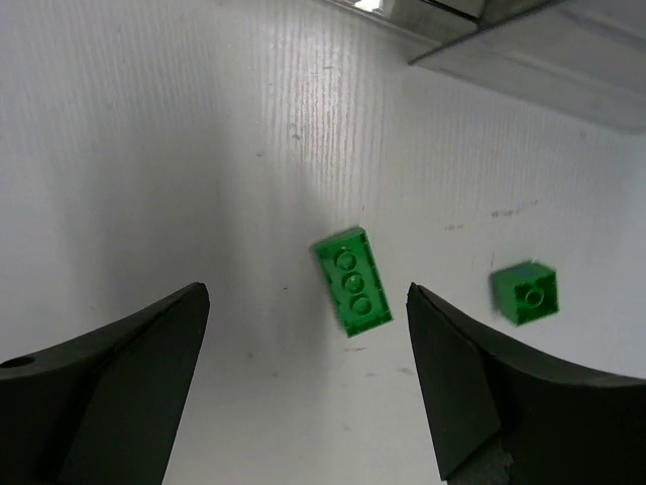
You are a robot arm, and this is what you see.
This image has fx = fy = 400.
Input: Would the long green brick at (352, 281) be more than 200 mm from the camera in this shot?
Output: yes
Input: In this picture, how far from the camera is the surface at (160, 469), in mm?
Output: 109 mm
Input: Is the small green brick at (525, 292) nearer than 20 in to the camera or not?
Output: yes
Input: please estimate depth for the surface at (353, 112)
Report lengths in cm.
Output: 22.4 cm
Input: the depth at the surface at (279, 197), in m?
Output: 0.231 m
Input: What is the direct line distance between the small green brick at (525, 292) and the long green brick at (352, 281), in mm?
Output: 113 mm
